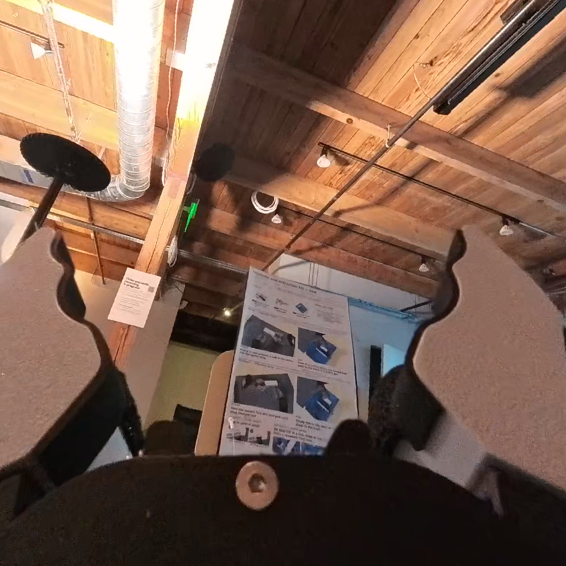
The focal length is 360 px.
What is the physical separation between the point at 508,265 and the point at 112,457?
237 mm

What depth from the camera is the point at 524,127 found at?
9.446 ft

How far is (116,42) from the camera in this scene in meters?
1.752

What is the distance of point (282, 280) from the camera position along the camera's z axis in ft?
3.047

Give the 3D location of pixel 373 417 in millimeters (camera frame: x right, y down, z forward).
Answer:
(26, 38, 114)

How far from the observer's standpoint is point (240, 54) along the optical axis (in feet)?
7.924

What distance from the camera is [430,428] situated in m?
0.072

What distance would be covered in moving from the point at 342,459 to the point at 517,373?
0.041 m

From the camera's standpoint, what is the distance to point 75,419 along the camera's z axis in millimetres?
63

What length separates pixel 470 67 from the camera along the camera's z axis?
2011 mm

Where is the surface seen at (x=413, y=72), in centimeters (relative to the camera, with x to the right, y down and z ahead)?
(95.3, -157.1, 252.7)

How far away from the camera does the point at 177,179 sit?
9.612ft

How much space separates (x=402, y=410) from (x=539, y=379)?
0.084 ft

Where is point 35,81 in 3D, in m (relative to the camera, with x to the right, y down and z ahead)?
(-2.329, -1.909, 3.005)

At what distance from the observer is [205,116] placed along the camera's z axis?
2.300 metres
